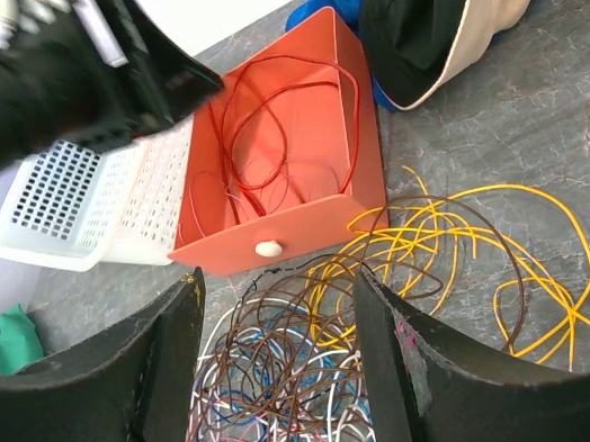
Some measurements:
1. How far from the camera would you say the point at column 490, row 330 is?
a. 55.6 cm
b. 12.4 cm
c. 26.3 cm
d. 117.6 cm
c.
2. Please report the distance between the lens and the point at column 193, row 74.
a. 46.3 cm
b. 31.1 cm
b.
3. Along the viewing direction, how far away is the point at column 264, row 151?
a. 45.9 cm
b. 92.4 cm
a.
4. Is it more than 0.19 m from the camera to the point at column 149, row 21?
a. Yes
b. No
a.
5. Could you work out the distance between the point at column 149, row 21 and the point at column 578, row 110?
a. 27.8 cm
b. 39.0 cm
a.
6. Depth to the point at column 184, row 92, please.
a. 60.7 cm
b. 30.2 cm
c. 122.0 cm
b.
